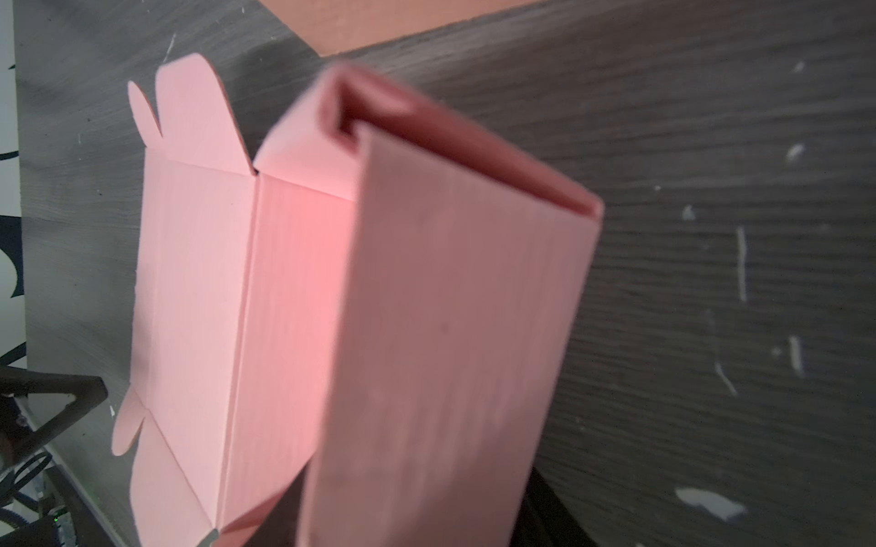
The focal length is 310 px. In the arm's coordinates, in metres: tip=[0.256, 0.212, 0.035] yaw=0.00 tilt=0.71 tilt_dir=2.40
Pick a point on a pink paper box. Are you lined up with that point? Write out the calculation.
Pink paper box: at (290, 293)
Spot straight below the gripper: (448, 420)
Offset right in the image ≈ -0.053 m
Offset up in the image ≈ 0.044 m
Image right, in the arm's axes = (cos(yaw), sin(yaw)) = (cos(0.00), sin(0.00)) = (1.000, 0.000)
Image up, in the arm's axes = (-sin(yaw), cos(yaw)) = (0.000, 1.000)
Move = offset right × image right + offset up × image up = -0.053 × (1.000, 0.000) + 0.044 × (0.000, 1.000) = (-0.053, 0.044) m
Goal = tip + move = (0.256, 0.212) + (-0.053, 0.044) = (0.203, 0.256) m
Length of the move = √((-0.053)² + 0.044²) = 0.069 m
Lined up (within 0.02 m)? 0.069 ≥ 0.02, so no
